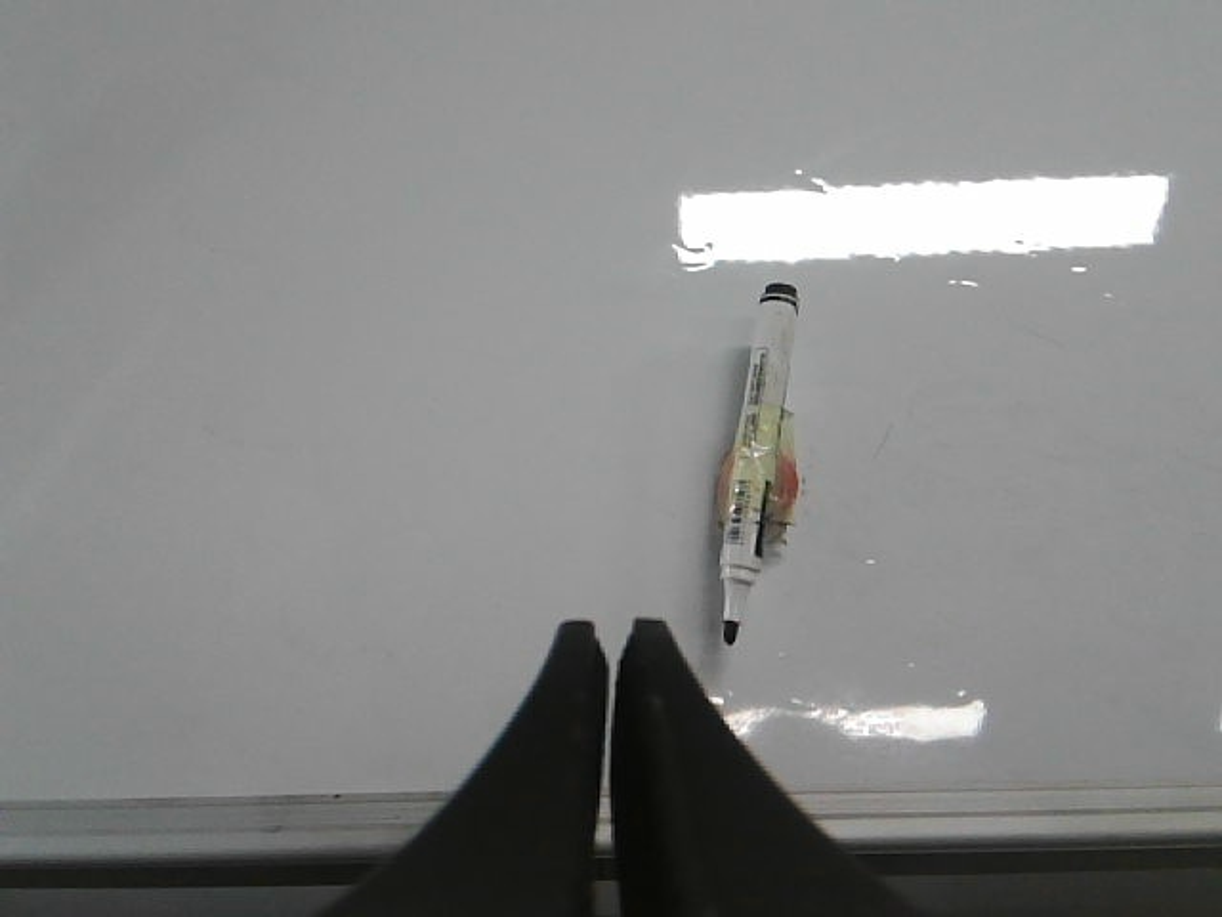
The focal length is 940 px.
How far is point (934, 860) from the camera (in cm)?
31.9
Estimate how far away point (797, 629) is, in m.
0.34
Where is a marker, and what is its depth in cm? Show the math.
Pixel: (757, 440)
Opposite edges: (732, 643), (777, 283)
Size in pixels = sqrt((777 - 732)^2 + (643 - 283)^2) = 363 px
Actual size ≈ 13.5 cm
Distance from the camera = focal length * actual size / size in pixels = 940 * 13.5 / 363 = 35.0 cm
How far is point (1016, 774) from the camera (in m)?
0.33
